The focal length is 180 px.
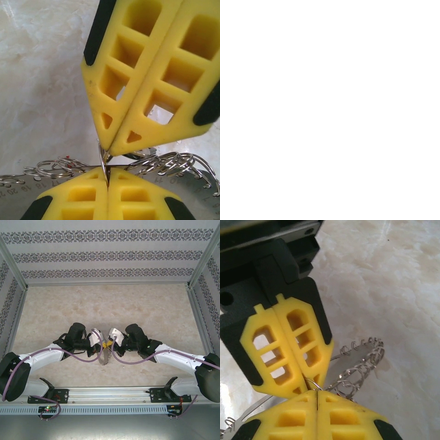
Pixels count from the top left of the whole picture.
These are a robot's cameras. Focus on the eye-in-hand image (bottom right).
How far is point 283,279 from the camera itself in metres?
0.086

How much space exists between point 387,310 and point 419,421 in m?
0.157

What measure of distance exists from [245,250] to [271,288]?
19mm

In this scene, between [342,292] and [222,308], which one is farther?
[342,292]

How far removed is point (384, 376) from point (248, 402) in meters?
0.170

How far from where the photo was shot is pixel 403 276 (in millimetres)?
332

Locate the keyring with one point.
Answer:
(363,362)

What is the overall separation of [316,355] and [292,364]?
1.8 cm

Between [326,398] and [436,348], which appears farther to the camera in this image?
[436,348]

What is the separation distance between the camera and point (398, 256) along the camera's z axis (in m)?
0.361

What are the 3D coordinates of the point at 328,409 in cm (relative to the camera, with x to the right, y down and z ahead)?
(-0.1, 3.2, 7.1)

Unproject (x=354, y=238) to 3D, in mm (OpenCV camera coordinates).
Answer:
(52, -197, 391)

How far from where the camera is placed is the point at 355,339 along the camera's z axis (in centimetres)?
25.9

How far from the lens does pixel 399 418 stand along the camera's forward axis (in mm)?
207

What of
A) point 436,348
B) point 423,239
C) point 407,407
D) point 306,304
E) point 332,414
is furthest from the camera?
point 423,239

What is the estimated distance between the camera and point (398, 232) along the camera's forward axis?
0.406 metres

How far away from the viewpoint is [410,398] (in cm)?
22.0

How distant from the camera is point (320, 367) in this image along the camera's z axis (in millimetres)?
107
